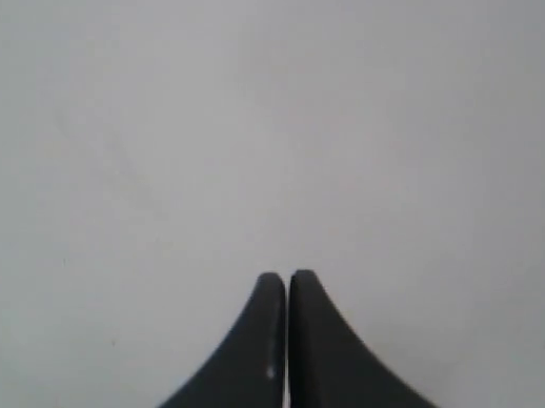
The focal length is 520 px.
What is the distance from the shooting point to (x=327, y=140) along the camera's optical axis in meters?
0.650

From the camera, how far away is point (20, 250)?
2.466 feet

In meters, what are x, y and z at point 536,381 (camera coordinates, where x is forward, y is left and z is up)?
(0.636, -0.317, -0.212)

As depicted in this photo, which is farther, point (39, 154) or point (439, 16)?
point (39, 154)

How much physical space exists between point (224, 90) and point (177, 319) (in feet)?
1.000

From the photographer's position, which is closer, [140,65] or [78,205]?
[140,65]

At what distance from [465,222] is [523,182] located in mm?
79

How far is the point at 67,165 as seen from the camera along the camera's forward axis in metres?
0.693

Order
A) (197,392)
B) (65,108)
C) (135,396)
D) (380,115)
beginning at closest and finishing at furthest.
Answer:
(197,392) < (380,115) < (65,108) < (135,396)

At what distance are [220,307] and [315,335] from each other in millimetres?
607

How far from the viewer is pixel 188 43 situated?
616 millimetres

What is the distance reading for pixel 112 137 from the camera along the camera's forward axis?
26.23 inches

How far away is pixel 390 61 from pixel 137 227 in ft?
1.259

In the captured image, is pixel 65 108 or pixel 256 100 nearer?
pixel 256 100

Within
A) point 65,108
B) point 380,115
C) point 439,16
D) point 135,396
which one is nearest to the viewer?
point 439,16

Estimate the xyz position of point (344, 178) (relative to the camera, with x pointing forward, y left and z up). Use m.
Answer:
(0.653, -0.091, 0.033)

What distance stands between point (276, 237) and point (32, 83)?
14.69 inches

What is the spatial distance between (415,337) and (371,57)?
358mm

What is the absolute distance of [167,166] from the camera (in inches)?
25.87

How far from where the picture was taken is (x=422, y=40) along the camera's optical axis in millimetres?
589

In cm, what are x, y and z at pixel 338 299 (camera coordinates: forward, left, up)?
(69.0, -8.7, -12.5)

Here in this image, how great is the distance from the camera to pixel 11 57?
2.215 feet

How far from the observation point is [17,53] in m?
0.670
